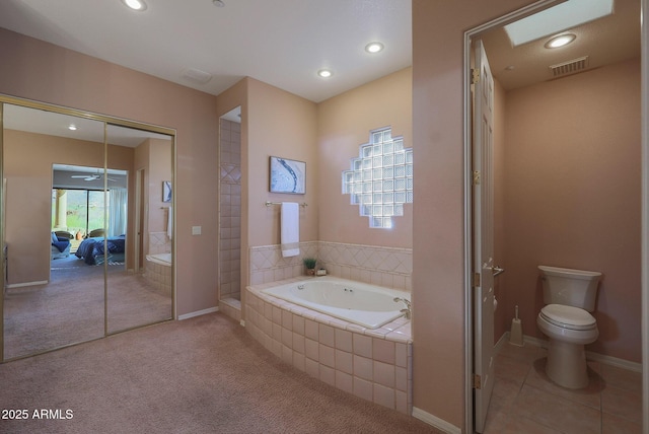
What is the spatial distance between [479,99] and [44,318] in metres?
3.87

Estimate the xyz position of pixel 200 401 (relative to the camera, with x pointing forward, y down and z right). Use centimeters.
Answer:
(179, 121, -82)

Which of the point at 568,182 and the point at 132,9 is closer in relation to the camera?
the point at 132,9

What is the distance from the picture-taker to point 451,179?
1527 mm

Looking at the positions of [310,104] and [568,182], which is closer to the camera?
[568,182]

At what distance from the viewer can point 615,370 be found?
2.20 metres

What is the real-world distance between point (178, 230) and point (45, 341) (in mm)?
1444

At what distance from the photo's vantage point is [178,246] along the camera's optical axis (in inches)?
124

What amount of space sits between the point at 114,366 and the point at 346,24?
3300mm

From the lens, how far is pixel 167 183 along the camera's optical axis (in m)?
3.10

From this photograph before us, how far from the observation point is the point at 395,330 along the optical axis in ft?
6.01

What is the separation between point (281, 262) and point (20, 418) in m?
2.17

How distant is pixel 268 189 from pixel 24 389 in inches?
95.2

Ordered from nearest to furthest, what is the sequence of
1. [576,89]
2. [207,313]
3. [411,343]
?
1. [411,343]
2. [576,89]
3. [207,313]

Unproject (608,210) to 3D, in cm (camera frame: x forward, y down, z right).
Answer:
(230, -6, 240)

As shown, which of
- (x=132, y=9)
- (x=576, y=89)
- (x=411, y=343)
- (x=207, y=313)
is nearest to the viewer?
(x=411, y=343)

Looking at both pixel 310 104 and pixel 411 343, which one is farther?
pixel 310 104

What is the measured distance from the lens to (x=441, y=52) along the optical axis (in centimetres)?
157

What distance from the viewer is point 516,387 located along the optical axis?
1991 mm

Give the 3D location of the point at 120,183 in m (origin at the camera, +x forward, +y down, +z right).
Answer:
(2.79, -0.35, -2.09)

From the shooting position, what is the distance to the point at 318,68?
280cm

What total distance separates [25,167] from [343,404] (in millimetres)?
3223

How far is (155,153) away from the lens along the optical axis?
9.94 feet
